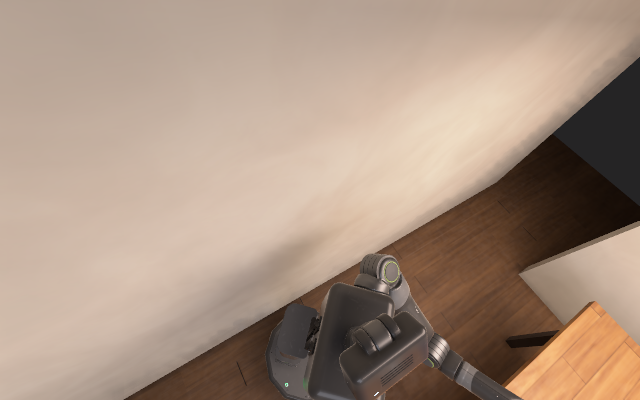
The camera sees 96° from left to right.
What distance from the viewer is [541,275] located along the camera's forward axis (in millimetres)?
2280

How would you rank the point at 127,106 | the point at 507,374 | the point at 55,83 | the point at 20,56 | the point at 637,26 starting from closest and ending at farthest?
the point at 20,56
the point at 55,83
the point at 127,106
the point at 637,26
the point at 507,374

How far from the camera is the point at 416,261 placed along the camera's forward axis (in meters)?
2.430

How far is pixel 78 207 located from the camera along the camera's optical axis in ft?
1.465

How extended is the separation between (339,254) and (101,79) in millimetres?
1525

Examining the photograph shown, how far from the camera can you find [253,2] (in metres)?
0.343

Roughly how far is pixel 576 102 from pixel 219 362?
2884 millimetres

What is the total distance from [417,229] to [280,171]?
2.173 m

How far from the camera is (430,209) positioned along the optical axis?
2.160m

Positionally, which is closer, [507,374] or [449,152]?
[449,152]

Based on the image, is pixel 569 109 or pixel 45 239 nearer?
pixel 45 239

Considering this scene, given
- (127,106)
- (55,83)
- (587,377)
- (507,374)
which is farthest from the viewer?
(507,374)

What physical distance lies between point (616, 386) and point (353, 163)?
180.0 cm

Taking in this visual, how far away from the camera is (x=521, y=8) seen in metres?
0.655

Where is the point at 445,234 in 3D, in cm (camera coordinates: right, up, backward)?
(112.8, -31.0, -258.8)

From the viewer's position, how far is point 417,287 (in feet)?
7.611

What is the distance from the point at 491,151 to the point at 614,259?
1.068m

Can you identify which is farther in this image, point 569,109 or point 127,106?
point 569,109

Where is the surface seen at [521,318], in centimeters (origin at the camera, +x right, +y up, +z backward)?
(159.5, -93.8, -228.0)

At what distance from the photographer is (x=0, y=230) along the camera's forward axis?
16.03 inches

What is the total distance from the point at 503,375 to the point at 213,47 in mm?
2663

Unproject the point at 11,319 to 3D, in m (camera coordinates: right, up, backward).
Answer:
(-0.620, -0.240, -0.579)

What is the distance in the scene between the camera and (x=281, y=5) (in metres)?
0.363
